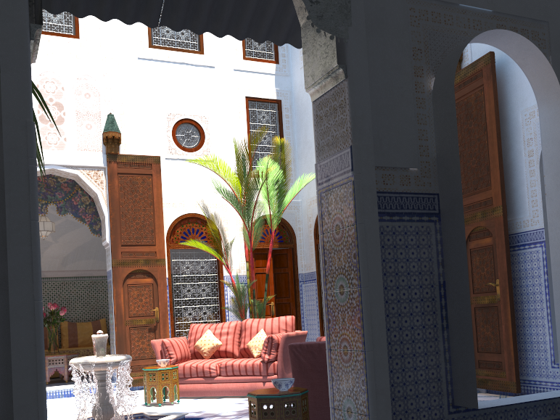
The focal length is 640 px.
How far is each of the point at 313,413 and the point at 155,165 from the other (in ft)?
14.0

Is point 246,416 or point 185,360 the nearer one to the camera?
point 246,416

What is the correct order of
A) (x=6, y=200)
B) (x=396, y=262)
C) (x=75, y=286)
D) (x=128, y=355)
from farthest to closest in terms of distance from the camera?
(x=75, y=286) → (x=128, y=355) → (x=396, y=262) → (x=6, y=200)

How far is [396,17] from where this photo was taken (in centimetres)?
289

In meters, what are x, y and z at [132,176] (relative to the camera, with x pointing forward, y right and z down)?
(6.94, -1.59, -0.35)

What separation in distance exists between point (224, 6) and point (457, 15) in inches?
43.4

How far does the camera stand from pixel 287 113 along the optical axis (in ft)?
26.1

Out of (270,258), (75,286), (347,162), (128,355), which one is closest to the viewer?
(347,162)

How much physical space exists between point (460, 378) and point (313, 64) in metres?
1.44

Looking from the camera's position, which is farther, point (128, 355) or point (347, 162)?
point (128, 355)

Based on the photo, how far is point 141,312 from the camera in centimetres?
671

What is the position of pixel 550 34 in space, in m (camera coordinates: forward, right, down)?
(3.29, 1.35, -0.87)

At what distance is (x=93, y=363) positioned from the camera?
400 centimetres

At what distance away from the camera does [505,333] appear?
14.8 ft

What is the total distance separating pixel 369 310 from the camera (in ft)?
7.37

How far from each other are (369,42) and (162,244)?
458 centimetres

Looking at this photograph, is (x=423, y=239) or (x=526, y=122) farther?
(x=526, y=122)

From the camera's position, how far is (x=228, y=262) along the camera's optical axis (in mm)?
6645

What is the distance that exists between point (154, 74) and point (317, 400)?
4.94 metres

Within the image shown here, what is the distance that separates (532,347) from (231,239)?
12.5ft

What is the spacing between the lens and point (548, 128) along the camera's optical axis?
3.12 m

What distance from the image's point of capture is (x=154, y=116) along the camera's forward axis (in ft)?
23.7

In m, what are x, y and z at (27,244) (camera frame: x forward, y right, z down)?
(1.81, -0.72, 0.10)
